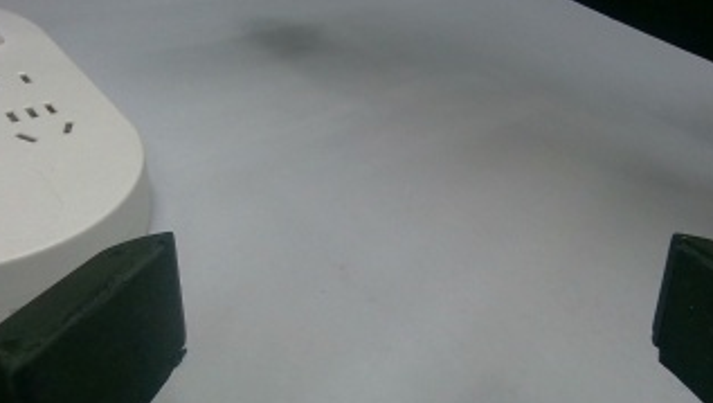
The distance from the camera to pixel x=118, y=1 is 336 millimetres.
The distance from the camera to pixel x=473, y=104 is 328 millimetres.
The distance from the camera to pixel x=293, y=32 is 353 millimetres.
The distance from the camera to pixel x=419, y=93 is 324 millimetres.
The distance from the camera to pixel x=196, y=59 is 300 millimetres.
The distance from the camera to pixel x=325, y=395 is 159 millimetres.
